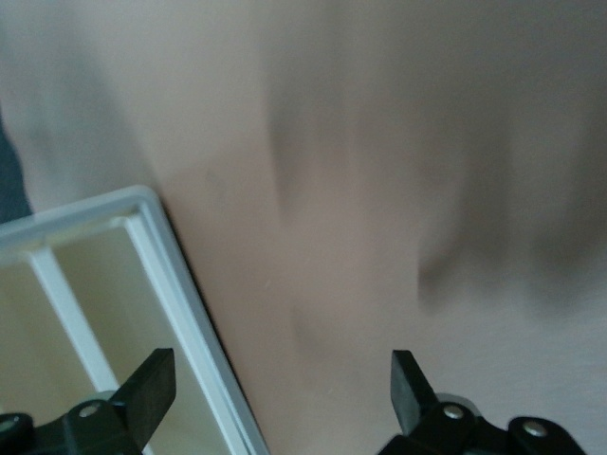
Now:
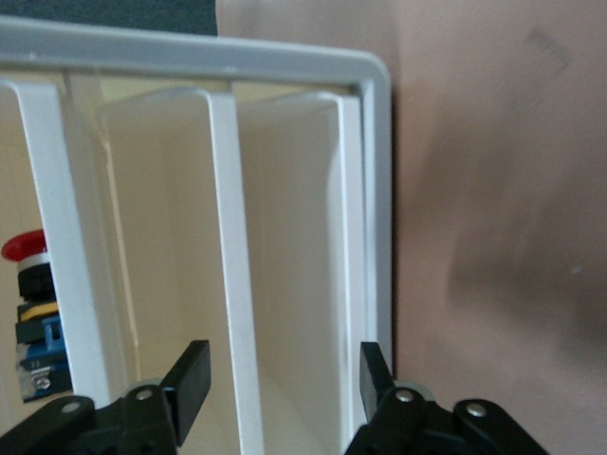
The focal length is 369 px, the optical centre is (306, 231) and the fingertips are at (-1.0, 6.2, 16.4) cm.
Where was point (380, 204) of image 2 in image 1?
[181, 274]
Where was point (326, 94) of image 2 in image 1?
[116, 219]
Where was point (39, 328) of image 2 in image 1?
out of view
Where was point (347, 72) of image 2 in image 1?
[125, 202]
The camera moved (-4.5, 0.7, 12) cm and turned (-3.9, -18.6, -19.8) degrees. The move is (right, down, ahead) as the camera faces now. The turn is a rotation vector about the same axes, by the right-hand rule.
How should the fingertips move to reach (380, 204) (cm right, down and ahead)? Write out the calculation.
Same point in image 1: (181, 274)
Lens distortion: small
Corrected for the turn = (181, 274) rotated by (3.9, 18.6, 19.8) degrees = (301, 225)
Disparity in x = 301 - 380 = -79 px
Pixels from centre = 301 - 306 = -5 px
Depth = (focal length * move right - pixels from centre * move ahead) / disparity = (369 * (-4.5) - (-5) * 12) / (-79) = (-1660.5 - (-60)) / (-79) = -1600.5 / (-79) = 20.3 cm
Right of the camera = (x - centre x) * depth / focal length = (380 - 306) * 20.3 / 369 = 4.1 cm
Down from the camera = (y - centre y) * depth / focal length = (204 - 231) * 20.3 / 369 = -1.5 cm
From the fingertips = (right, down, depth) - fingertips = (4.1, -1.5, 20.3) - (-1.0, 6.2, 16.4) = (5.1, -7.7, 3.9) cm
Between the fingers? no
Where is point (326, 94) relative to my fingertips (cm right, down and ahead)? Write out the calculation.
Same point in image 1: (116, 219)
Lens distortion: small
Corrected for the turn = (116, 219) rotated by (3.9, 18.6, 19.8) degrees = (264, 158)
Disparity in y = 158 - 94 = 64 px
Pixels from centre = 158 - 231 = -73 px
Depth = (focal length * move down - pixels from centre * move ahead) / disparity = (369 * 0.7 - (-73) * 12) / 64 = (258.3 - (-876)) / 64 = 1134.3 / 64 = 17.7 cm
Right of the camera = (x - centre x) * depth / focal length = (326 - 306) * 17.7 / 369 = 1.0 cm
Down from the camera = (y - centre y) * depth / focal length = (94 - 231) * 17.7 / 369 = -6.6 cm
From the fingertips = (right, down, depth) - fingertips = (1.0, -6.6, 17.7) - (-1.0, 6.2, 16.4) = (2.0, -12.8, 1.3) cm
Between the fingers? no
